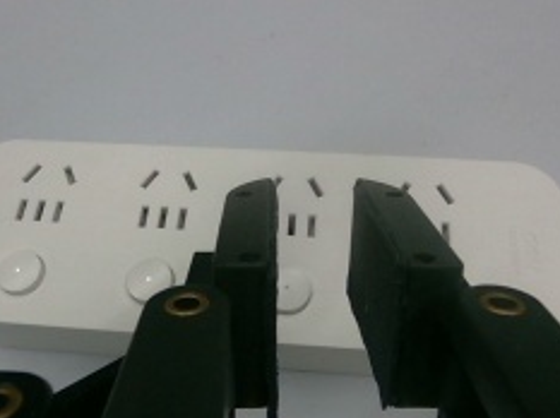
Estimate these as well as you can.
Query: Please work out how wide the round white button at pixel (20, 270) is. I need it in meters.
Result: 0.014 m
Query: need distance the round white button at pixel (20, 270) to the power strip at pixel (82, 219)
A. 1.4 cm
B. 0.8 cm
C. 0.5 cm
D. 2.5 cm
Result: D.
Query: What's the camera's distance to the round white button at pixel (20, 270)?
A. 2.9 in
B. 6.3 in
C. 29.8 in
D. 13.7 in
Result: B.
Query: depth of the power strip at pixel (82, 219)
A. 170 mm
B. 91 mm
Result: A.
